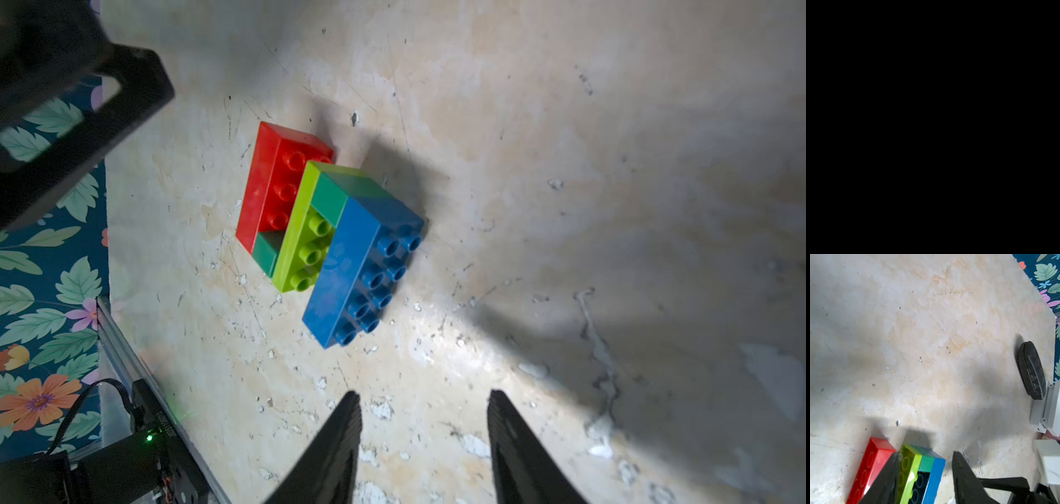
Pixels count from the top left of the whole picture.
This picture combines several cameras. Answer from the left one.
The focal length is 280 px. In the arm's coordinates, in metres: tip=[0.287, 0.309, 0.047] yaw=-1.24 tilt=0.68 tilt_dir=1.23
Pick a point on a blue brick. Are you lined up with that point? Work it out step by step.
Blue brick: pixel (345, 266)
Where the gripper would land if lowered straight down: (417, 405)
Offset right in the picture ~ -0.037 m
Offset up in the picture ~ 0.041 m
Picture right, in the arm's axes = (cos(yaw), sin(yaw)) = (cos(-1.24), sin(-1.24)) = (0.325, -0.946)
Picture up, in the arm's axes = (-sin(yaw), cos(yaw)) = (0.946, 0.325)
Move = offset right * picture right + offset up * picture up = -0.037 * (0.325, -0.946) + 0.041 * (0.946, 0.325) = (0.027, 0.048) m
Target = tip + move = (0.287, 0.309) + (0.027, 0.048) = (0.314, 0.357) m
Distance to move = sqrt(0.027**2 + 0.048**2) = 0.055 m
Lined up (within 0.02 m)? 0.055 >= 0.02, so no
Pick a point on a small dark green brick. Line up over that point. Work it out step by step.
Small dark green brick: pixel (266, 256)
Where the gripper would land if lowered straight down: (417, 405)
Offset right in the picture ~ -0.094 m
Offset up in the picture ~ 0.042 m
Picture right, in the arm's axes = (cos(yaw), sin(yaw)) = (cos(-1.24), sin(-1.24)) = (0.325, -0.946)
Picture up, in the arm's axes = (-sin(yaw), cos(yaw)) = (0.946, 0.325)
Move = offset right * picture right + offset up * picture up = -0.094 * (0.325, -0.946) + 0.042 * (0.946, 0.325) = (0.009, 0.103) m
Target = tip + move = (0.287, 0.309) + (0.009, 0.103) = (0.296, 0.412) m
Distance to move = sqrt(0.009**2 + 0.103**2) = 0.103 m
Lined up before the move (within 0.02 m)? 0.103 >= 0.02, so no
